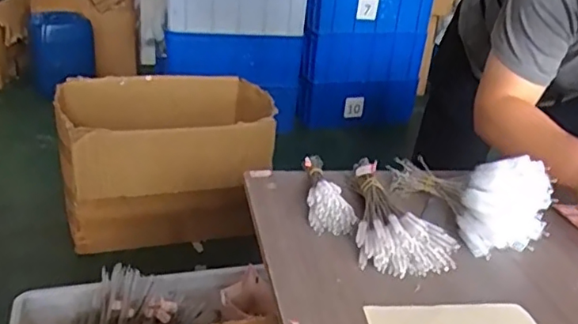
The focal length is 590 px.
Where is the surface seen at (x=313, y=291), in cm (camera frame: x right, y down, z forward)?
(2.8, 14.5, 65.0)

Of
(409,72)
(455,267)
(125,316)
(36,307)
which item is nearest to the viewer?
(455,267)

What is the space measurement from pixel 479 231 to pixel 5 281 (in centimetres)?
143.5

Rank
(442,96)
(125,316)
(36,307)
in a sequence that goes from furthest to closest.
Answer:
(442,96) → (36,307) → (125,316)

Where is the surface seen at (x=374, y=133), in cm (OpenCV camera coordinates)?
(36.2, -12.2, 247.3)

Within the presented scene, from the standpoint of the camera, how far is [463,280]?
2.296 feet

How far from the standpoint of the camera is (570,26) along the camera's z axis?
2.939 ft

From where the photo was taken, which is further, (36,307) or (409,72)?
(409,72)

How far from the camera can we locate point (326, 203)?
745 mm

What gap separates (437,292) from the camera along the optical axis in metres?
0.67

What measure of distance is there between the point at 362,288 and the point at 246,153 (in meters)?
1.12

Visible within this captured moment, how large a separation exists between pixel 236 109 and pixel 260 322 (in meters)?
1.23

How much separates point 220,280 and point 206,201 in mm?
508

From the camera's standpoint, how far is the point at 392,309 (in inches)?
24.72

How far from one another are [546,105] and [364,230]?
0.73 m

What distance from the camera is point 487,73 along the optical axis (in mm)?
987

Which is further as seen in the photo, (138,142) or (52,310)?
(138,142)

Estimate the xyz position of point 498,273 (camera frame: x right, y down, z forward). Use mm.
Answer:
(257, 136, 718)

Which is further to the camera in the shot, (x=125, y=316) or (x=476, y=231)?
(x=125, y=316)

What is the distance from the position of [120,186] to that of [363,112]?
1443mm

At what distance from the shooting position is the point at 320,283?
66.5cm

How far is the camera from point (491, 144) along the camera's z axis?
97.6 centimetres

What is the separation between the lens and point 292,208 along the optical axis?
2.687 feet
